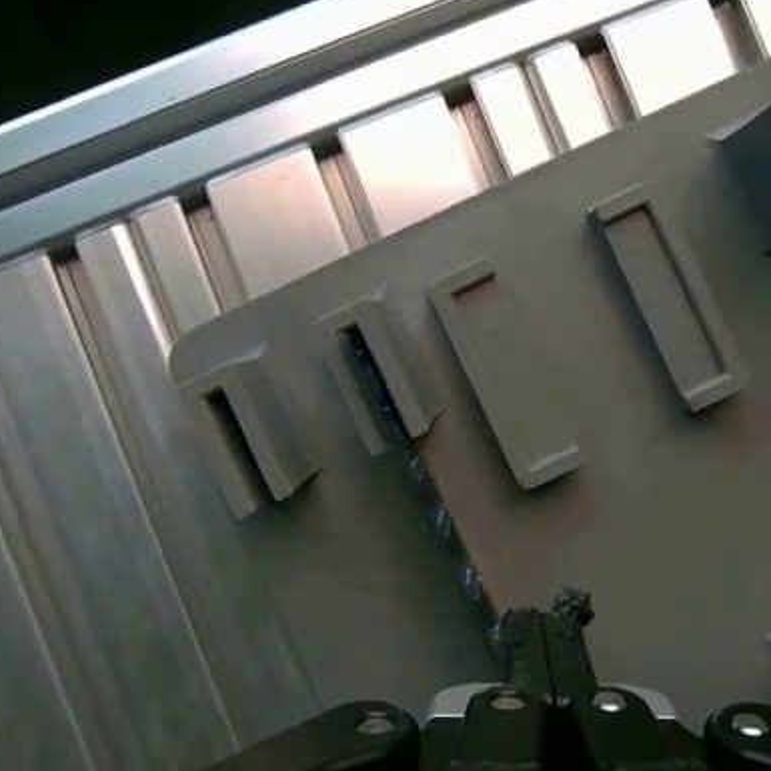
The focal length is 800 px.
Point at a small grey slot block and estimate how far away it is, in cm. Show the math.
Location: (663, 273)
Edges: (623, 193), (721, 399)
Size in the image = sqrt((721 - 623)^2 + (399 - 193)^2) = 228 px
True size: about 5.8 cm
Depth = focal length * true size / size in the image = 800 * 5.8 / 228 = 20.4 cm
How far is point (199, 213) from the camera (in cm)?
22.0
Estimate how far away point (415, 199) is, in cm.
21.8
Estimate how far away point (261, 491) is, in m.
0.193
